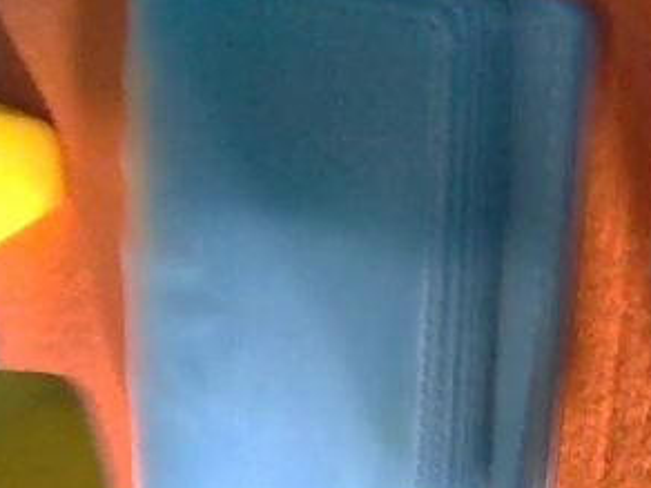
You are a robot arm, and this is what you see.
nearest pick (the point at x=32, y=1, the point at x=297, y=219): the point at x=297, y=219
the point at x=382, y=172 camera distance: 9 centimeters
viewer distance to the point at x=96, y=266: 16 centimeters
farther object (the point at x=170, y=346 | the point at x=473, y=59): the point at x=170, y=346
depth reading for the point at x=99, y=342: 17 centimeters
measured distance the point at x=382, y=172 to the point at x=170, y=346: 5 centimeters
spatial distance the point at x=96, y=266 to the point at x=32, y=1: 5 centimeters
